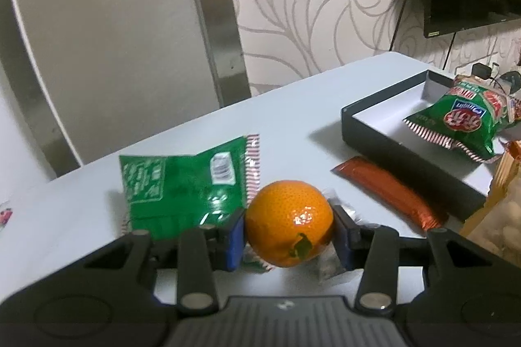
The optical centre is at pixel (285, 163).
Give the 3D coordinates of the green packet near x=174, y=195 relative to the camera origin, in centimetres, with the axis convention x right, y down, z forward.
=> (-8.1, 3.8, 20.8)
